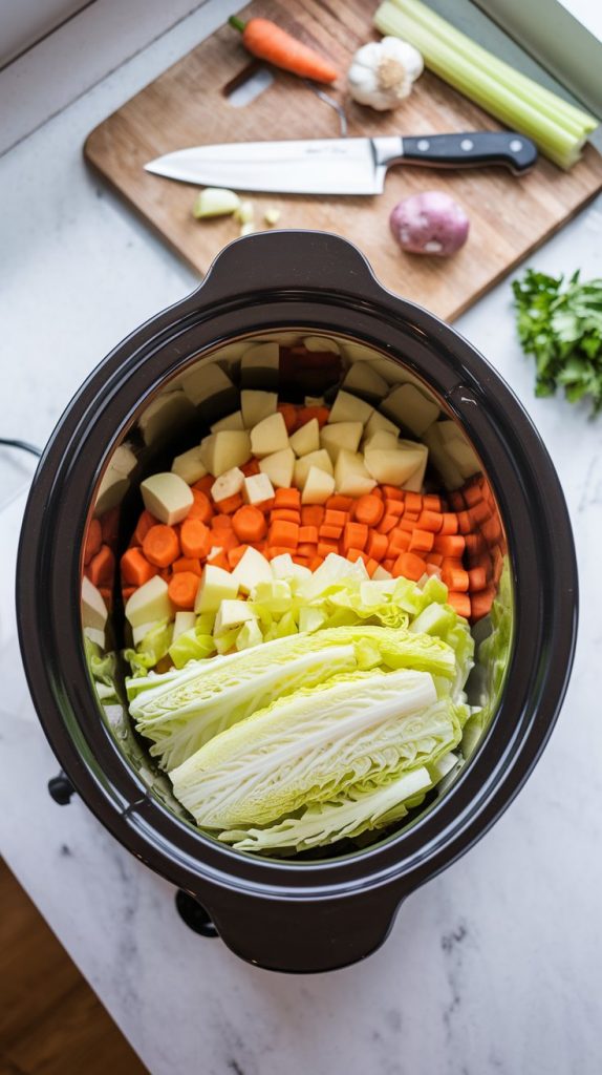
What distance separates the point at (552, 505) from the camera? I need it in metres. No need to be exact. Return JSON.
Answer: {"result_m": 0.89}
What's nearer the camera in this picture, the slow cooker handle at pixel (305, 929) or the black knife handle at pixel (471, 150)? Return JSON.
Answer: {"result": "slow cooker handle"}
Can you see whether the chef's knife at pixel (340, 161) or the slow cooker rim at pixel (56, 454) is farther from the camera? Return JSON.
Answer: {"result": "chef's knife"}
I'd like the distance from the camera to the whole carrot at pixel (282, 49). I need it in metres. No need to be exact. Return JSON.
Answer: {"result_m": 1.12}
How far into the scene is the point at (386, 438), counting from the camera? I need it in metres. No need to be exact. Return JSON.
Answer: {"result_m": 1.02}
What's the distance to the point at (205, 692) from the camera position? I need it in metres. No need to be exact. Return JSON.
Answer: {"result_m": 0.93}
